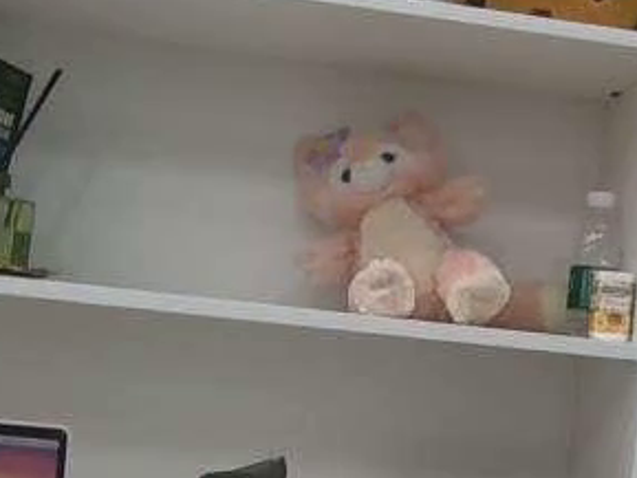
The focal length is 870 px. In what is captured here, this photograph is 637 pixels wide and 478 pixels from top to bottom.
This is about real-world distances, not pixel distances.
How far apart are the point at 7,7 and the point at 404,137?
1.650 ft

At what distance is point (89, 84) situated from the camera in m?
1.164

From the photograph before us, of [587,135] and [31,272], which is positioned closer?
[31,272]

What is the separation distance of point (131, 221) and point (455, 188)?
0.417m

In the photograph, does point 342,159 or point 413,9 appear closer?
point 413,9

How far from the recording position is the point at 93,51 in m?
1.165

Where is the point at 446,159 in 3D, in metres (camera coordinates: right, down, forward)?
(0.164, -0.101, 1.099)

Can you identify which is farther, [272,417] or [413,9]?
[272,417]

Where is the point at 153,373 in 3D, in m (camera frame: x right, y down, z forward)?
(-0.206, 0.172, 1.136)

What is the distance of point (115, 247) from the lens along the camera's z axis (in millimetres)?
1149

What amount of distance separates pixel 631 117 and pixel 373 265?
38.4cm

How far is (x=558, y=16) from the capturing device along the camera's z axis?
104.1 centimetres

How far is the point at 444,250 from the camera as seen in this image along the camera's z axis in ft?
3.371

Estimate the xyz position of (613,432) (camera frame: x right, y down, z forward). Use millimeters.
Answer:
(345, 228, 968)

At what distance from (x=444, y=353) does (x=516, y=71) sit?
0.376 meters

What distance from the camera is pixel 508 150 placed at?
115.5cm

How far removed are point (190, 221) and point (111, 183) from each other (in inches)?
4.31

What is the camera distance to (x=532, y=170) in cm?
115.3

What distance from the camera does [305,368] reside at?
1.134 meters

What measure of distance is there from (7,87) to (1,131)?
5.4 centimetres

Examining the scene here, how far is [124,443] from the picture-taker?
44.50 inches
